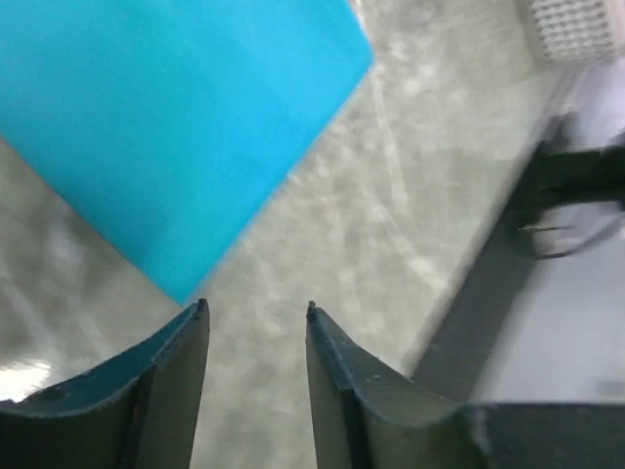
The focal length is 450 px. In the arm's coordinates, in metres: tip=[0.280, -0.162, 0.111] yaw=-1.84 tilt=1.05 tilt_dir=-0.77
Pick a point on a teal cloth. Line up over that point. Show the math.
Teal cloth: pixel (164, 102)
Going straight down, the gripper lands at: (132, 292)
Offset right in the picture ≈ 0.009 m
Offset up in the picture ≈ 0.095 m
Picture right, in the arm's axes = (cos(yaw), sin(yaw)) = (cos(-1.84), sin(-1.84)) = (-0.266, -0.964)
Picture up, in the arm's axes = (-sin(yaw), cos(yaw)) = (0.964, -0.266)
Move = offset right * picture right + offset up * picture up = 0.009 * (-0.266, -0.964) + 0.095 * (0.964, -0.266) = (0.089, -0.034) m
Target = tip + move = (0.280, -0.162) + (0.089, -0.034) = (0.369, -0.196) m
Distance to move = sqrt(0.089^2 + (-0.034)^2) = 0.095 m
Lined up before moving (within 0.02 m)? 0.095 >= 0.02, so no
